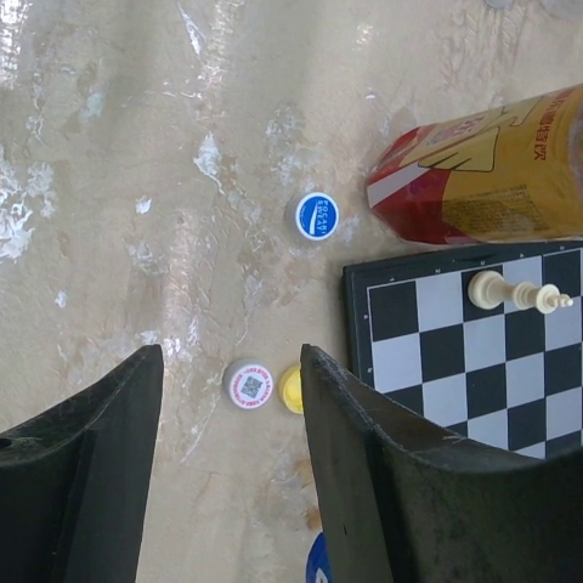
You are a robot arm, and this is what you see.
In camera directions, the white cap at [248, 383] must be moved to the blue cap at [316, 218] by 4.1 cm to the right, 10.1 cm up and 0.6 cm back.
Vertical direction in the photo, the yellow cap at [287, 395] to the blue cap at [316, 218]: up.
